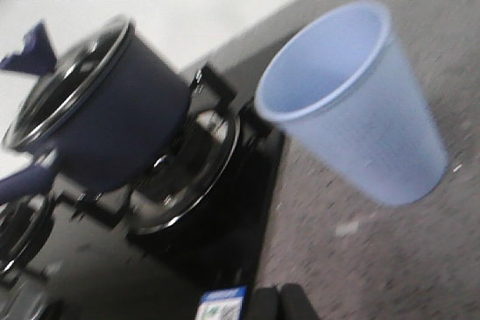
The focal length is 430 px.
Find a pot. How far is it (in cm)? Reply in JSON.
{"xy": [103, 110], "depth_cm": 35.6}
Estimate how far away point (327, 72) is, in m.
0.27
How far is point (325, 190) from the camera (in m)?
0.33
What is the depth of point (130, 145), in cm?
37.7
